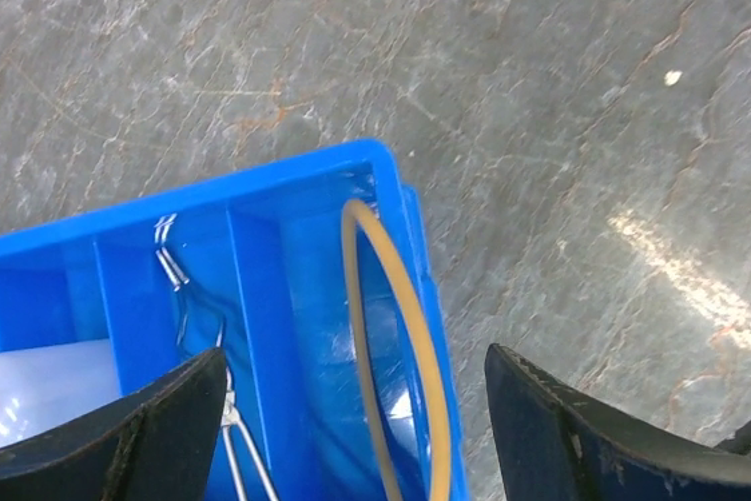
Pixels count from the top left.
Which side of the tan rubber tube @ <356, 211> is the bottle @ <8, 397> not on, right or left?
Right
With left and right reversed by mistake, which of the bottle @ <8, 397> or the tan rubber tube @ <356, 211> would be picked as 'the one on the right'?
The bottle
